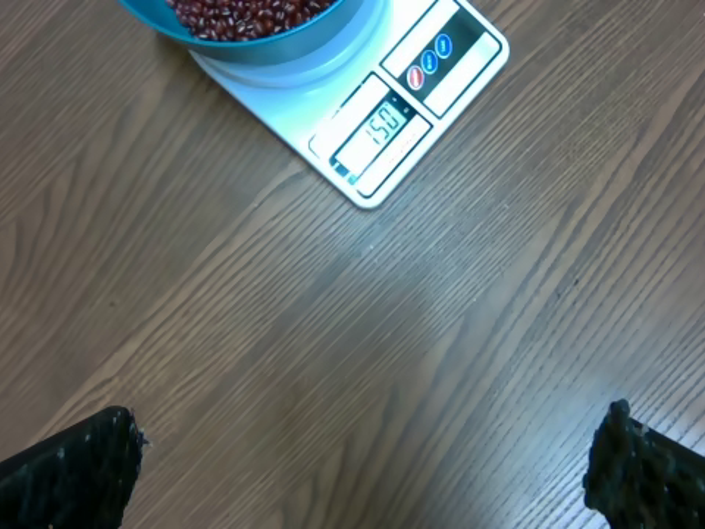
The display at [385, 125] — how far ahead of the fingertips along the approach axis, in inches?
approximately 10.2in
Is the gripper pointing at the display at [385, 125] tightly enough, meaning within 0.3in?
no
